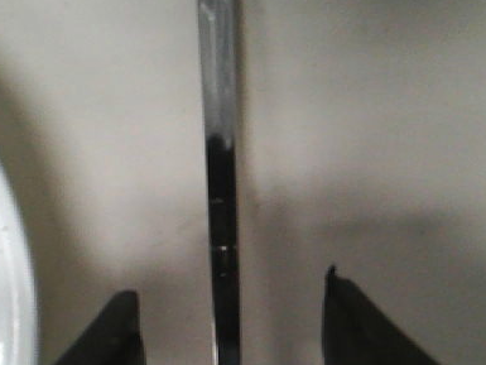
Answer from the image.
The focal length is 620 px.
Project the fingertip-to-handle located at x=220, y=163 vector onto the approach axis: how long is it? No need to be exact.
0.04 m
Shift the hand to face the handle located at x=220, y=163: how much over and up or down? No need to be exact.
0.00 m to the left and 0.02 m up
